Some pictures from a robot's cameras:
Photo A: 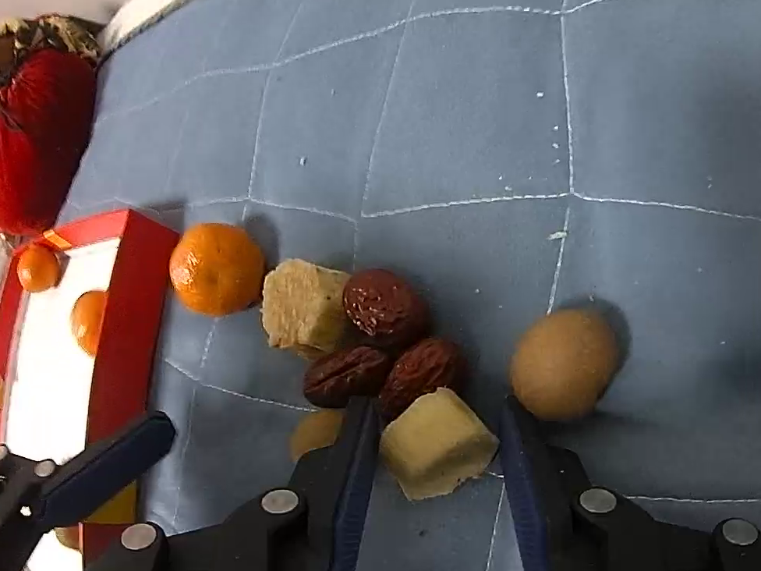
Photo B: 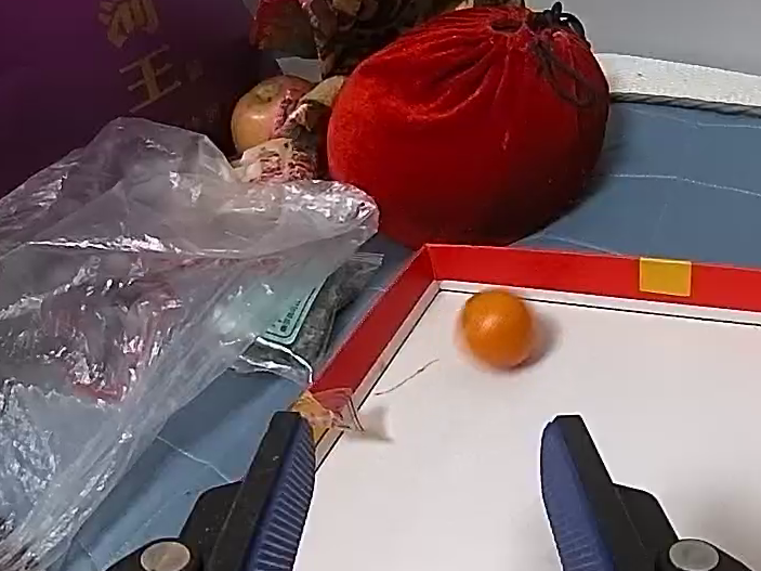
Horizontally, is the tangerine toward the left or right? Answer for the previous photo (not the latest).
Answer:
left
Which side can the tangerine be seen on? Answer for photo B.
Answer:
right
